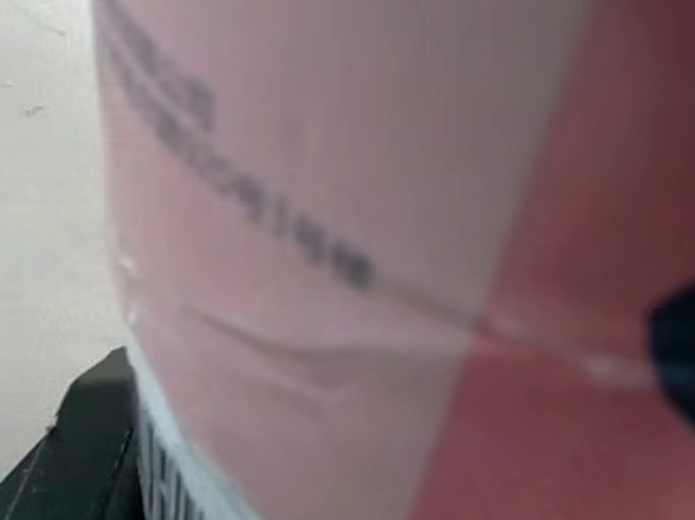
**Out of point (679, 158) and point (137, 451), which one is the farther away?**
Point (137, 451).

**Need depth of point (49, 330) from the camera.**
11.5 cm.

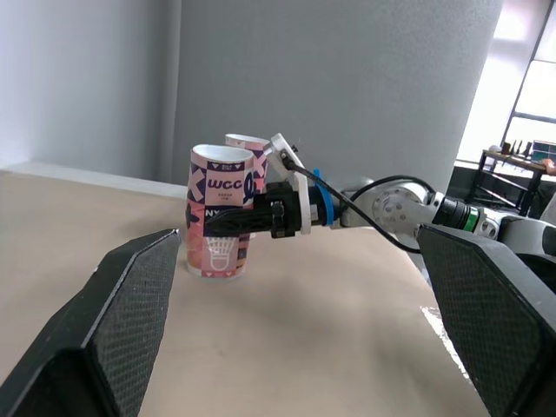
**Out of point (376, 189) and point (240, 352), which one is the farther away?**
Point (376, 189).

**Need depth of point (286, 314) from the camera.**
36.2 cm.

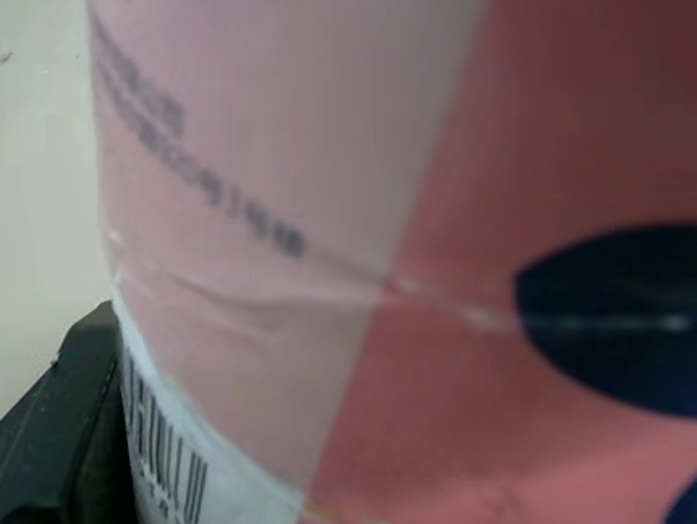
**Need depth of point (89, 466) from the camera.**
6.0 cm.

